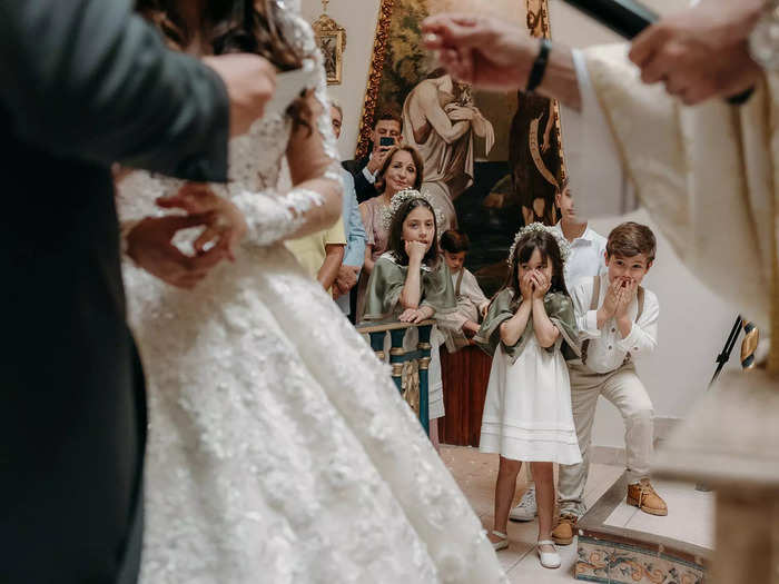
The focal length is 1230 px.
> how far away is the green sleeve at [494, 326] from the camera in this shot
A rough figure will do.
About 428 centimetres
> the spot at [269, 130] or the beige trousers at [584, 417] nearer to camera
The spot at [269, 130]
> What is the range offset of the floral hair accessory at [536, 230] behind the spot at [432, 482]? A rough figure will do.
About 176 centimetres
